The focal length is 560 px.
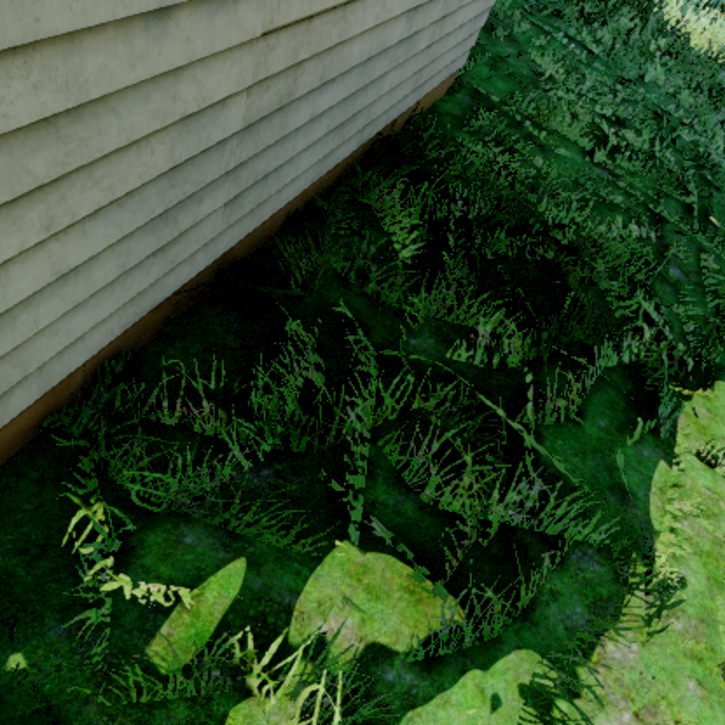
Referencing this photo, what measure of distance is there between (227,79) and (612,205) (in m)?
5.86

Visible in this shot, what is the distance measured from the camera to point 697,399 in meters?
5.22

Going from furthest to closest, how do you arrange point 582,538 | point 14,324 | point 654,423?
point 654,423, point 582,538, point 14,324

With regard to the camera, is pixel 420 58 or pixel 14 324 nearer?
pixel 14 324

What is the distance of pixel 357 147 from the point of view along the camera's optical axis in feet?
16.2

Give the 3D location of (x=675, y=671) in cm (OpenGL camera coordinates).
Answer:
(200, -196, -355)

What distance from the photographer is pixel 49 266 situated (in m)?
2.26

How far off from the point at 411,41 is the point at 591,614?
4481mm

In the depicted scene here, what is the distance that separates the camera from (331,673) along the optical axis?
2783 millimetres

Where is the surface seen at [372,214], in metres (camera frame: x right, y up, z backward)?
(0.11, 1.39, -5.13)

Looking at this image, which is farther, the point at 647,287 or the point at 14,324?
the point at 647,287

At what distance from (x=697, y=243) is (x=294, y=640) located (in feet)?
23.1

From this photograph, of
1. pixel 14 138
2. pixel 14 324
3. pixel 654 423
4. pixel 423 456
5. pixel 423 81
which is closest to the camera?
pixel 14 138

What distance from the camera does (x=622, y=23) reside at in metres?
11.5

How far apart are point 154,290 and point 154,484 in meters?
1.06

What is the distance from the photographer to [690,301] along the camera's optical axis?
6.21 m

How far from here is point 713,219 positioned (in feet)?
25.2

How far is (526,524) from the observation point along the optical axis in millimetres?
3793

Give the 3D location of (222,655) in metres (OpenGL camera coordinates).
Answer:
(-0.66, -1.40, -2.81)

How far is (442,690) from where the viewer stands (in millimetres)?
3043

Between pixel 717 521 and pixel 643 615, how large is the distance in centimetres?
127

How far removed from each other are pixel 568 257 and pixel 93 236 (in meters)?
4.47

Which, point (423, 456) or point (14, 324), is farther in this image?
point (423, 456)
